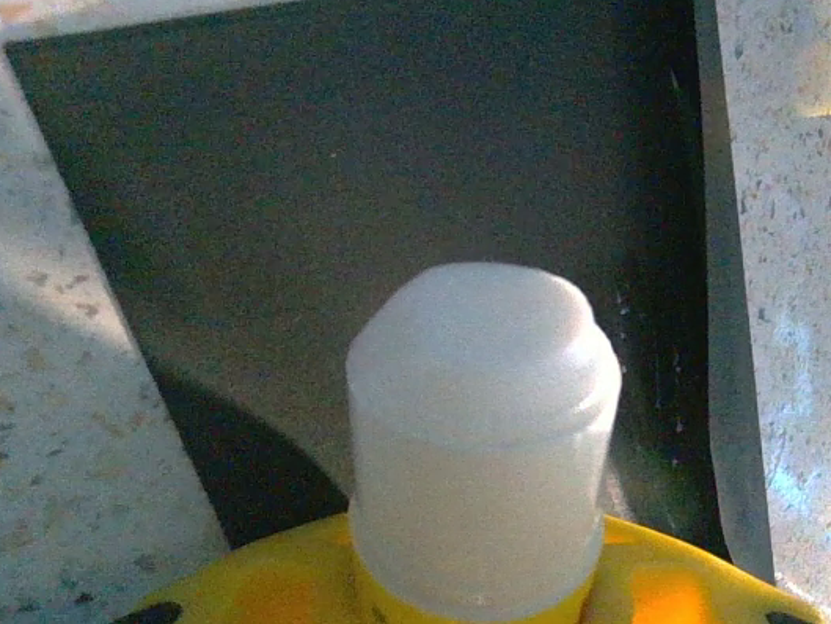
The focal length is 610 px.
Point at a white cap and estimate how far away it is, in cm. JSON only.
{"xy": [486, 370], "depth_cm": 4.5}
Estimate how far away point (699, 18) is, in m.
0.132
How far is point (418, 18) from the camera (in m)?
0.089
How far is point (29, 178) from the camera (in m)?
0.064
